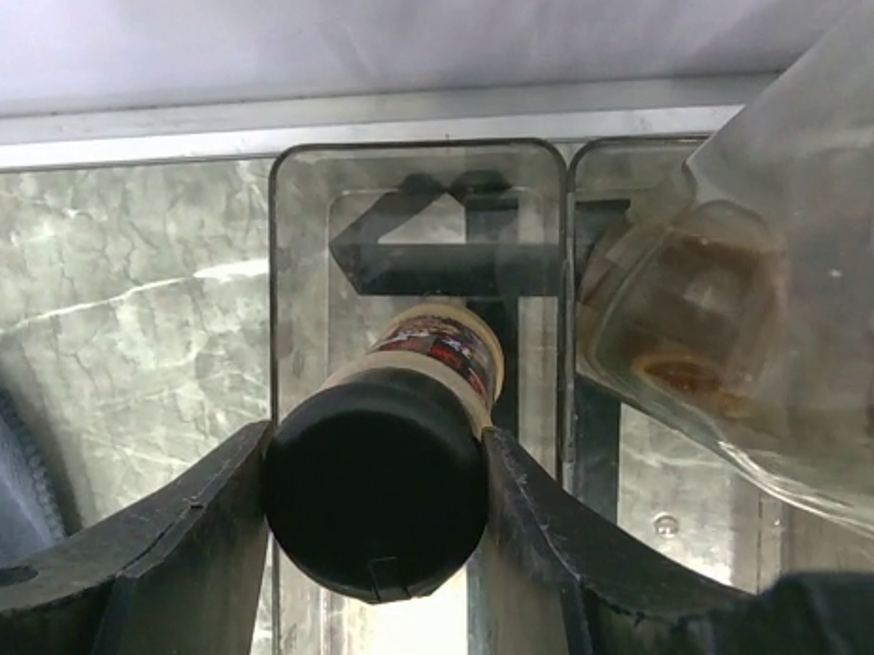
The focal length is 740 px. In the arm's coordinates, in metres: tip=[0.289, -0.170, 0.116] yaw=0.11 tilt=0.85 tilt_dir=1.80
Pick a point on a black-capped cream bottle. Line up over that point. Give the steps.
Black-capped cream bottle: at (384, 474)
Going straight down, the gripper lands at: (375, 447)
Error right in the image ≈ 0.006 m
Error up in the image ≈ -0.001 m
Image right, in the arm's axes = (cos(yaw), sin(yaw)) = (cos(0.11), sin(0.11)) = (0.994, 0.110)
Image up, in the arm's axes = (-sin(yaw), cos(yaw)) = (-0.110, 0.994)
Move = error right · image right + error up · image up = 0.006 · (0.994, 0.110) + (-0.001) · (-0.110, 0.994) = (0.006, 0.000) m
New position = tip + move = (0.289, -0.170) + (0.006, 0.000) = (0.295, -0.170) m
Length of the move = √(0.006² + 0.000²) = 0.006 m
Lined up before the move (within 0.02 m)? 0.006 < 0.02, so yes
